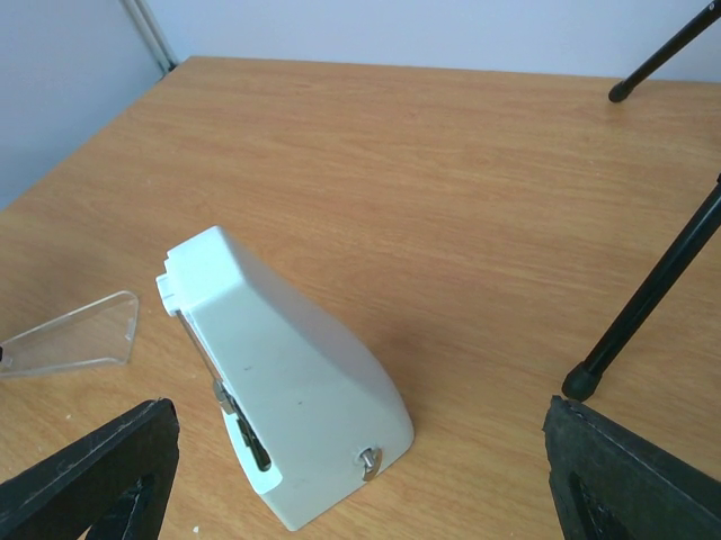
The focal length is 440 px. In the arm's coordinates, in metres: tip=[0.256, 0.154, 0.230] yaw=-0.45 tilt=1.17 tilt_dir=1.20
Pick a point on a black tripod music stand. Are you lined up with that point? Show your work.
Black tripod music stand: at (581, 381)
Spot straight below the gripper: below the picture
Offset right in the picture ≈ 0.106 m
Offset up in the picture ≈ 0.093 m
Picture right, in the arm's axes = (cos(yaw), sin(yaw)) = (cos(-0.45), sin(-0.45)) = (0.900, -0.435)
Picture up, in the arm's axes = (-sin(yaw), cos(yaw)) = (0.435, 0.900)
Move = offset right × picture right + offset up × picture up = 0.106 × (0.900, -0.435) + 0.093 × (0.435, 0.900) = (0.136, 0.038) m
New position = tip + move = (0.256, 0.154) + (0.136, 0.038) = (0.392, 0.192) m
Length of the move = √(0.136² + 0.038²) = 0.141 m
Lined up (within 0.02 m)? 0.141 ≥ 0.02, so no
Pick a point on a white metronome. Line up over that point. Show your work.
White metronome: at (317, 415)
Spot straight below the gripper: below the picture
Offset right in the picture ≈ -0.047 m
Offset up in the picture ≈ 0.053 m
Picture right, in the arm's axes = (cos(yaw), sin(yaw)) = (cos(-0.45), sin(-0.45)) = (0.900, -0.435)
Picture up, in the arm's axes = (-sin(yaw), cos(yaw)) = (0.435, 0.900)
Move = offset right × picture right + offset up × picture up = -0.047 × (0.900, -0.435) + 0.053 × (0.435, 0.900) = (-0.019, 0.068) m
New position = tip + move = (0.256, 0.154) + (-0.019, 0.068) = (0.237, 0.222) m
Length of the move = √((-0.019)² + 0.068²) = 0.071 m
Already lined up (within 0.02 m)? 0.071 ≥ 0.02, so no
